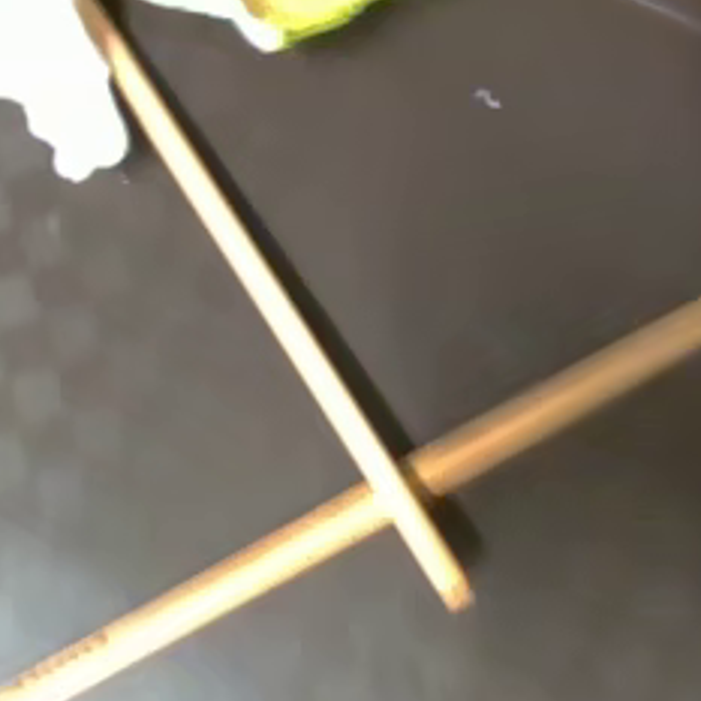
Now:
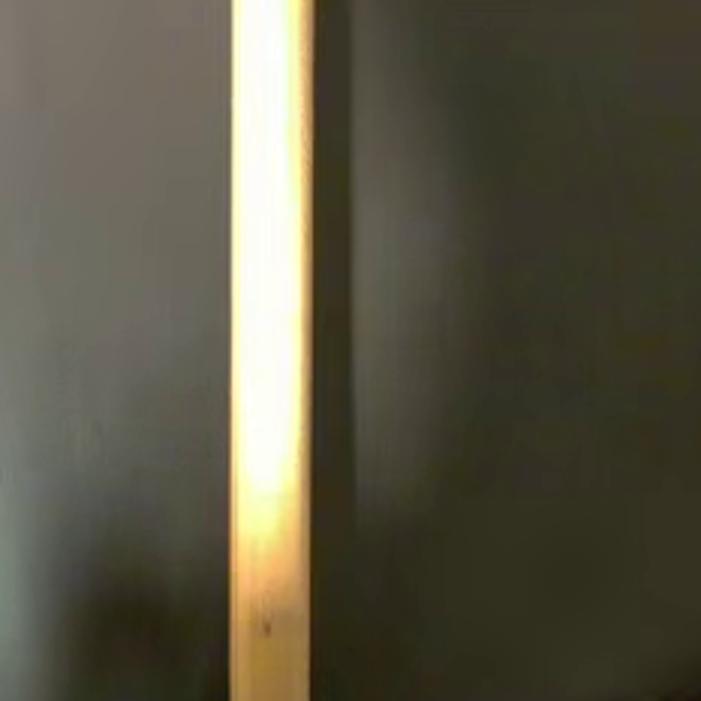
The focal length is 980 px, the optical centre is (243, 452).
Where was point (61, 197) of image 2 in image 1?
[238, 291]
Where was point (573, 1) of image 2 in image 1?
[457, 188]
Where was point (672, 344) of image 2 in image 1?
[516, 330]
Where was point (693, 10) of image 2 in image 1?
[517, 184]
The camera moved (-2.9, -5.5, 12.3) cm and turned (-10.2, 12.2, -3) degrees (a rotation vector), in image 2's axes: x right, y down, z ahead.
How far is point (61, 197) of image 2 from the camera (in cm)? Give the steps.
In image 1: (238, 291)
Lens distortion: small
With the camera's turn undone = (238, 291) rotated by (10.2, -12.2, 3) degrees = (34, 92)
Disparity in y = 92 - 197 = -105 px
Pixels from centre = 92 - 452 = -360 px
Depth = (focal length * move down - pixels from centre * move ahead) / disparity = (980 * (-5.5) - (-360) * 12.3) / (-105) = (-5390 - (-4428)) / (-105) = -962 / (-105) = 9.2 cm
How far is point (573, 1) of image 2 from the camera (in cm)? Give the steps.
In image 1: (457, 188)
Lens distortion: small
With the camera's turn undone = (457, 188) rotated by (10.2, -12.2, 3) degrees = (270, 5)
Disparity in x = 270 - 573 = -303 px
Pixels from centre = 270 - 243 = 27 px
Depth = (focal length * move right - pixels from centre * move ahead) / disparity = (980 * (-2.9) - 27 * 12.3) / (-303) = (-2842 - 332.1) / (-303) = -3174.1 / (-303) = 10.5 cm
